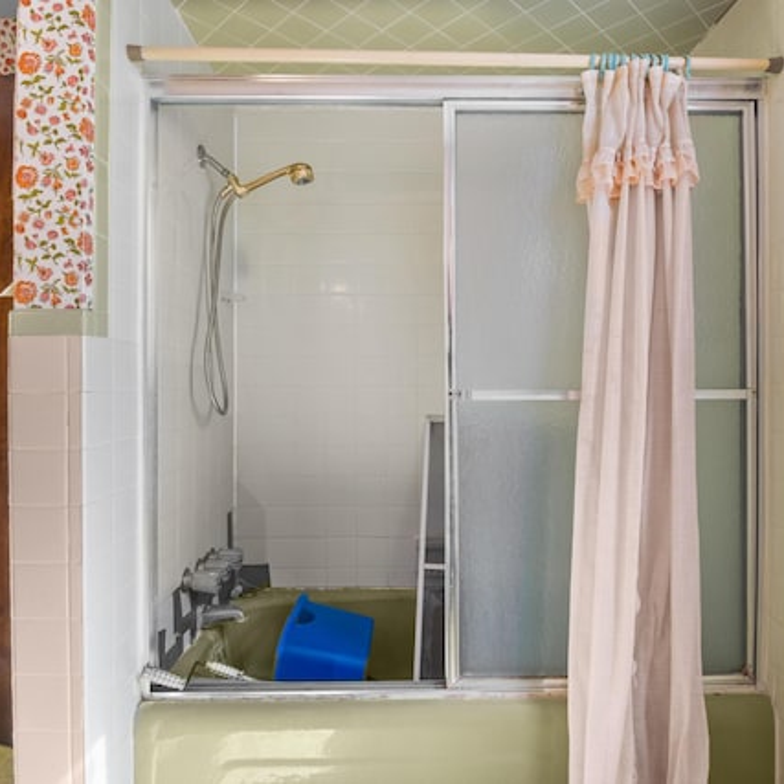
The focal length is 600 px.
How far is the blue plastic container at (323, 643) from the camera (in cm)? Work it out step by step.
Edge pixels: (278, 638), (373, 638)
True size ≈ 27.8 cm
Apparent size = 373 − 278 = 95 px
Depth = focal length × true size / apparent size = 600 × 27.8 / 95 = 175.6 cm
